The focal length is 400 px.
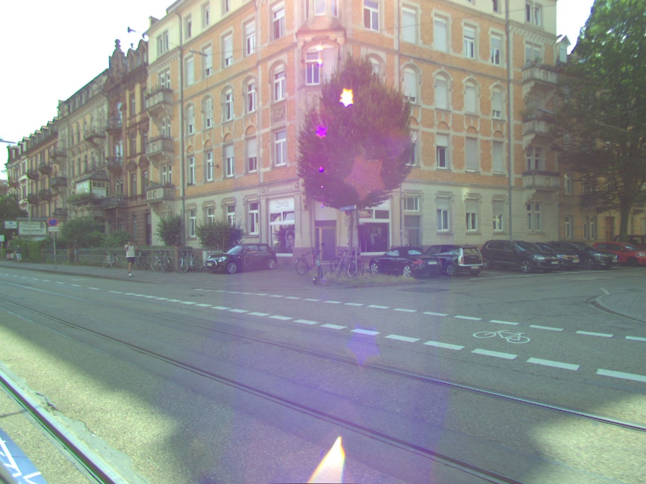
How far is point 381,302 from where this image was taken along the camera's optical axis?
33.2ft

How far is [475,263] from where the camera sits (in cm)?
1830

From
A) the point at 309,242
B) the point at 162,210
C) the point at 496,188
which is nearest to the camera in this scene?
the point at 309,242

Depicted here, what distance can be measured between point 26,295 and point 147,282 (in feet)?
15.7

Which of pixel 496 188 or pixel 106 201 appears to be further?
pixel 106 201

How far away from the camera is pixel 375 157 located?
630 inches

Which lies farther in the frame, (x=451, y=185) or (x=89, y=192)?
(x=89, y=192)

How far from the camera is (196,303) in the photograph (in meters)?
10.6

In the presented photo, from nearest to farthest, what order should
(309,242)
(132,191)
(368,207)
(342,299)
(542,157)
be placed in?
1. (342,299)
2. (368,207)
3. (309,242)
4. (542,157)
5. (132,191)

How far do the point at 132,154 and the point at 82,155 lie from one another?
12.8 m

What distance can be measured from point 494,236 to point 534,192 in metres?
4.35

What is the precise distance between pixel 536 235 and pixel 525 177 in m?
4.29

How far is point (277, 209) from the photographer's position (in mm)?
24594

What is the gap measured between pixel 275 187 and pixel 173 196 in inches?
481

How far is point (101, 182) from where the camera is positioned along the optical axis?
40.6 metres

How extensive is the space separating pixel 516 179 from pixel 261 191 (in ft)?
59.6

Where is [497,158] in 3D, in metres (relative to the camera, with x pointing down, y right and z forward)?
(-5.76, 12.36, 28.66)

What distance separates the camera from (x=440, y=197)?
26038 millimetres

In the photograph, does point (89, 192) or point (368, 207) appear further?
point (89, 192)

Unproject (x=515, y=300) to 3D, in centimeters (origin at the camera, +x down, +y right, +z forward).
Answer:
(150, 508, 1068)

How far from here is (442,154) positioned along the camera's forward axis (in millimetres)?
28396

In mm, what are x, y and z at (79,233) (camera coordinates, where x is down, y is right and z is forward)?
(-699, -20077, 33007)

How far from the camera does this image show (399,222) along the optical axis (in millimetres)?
24238
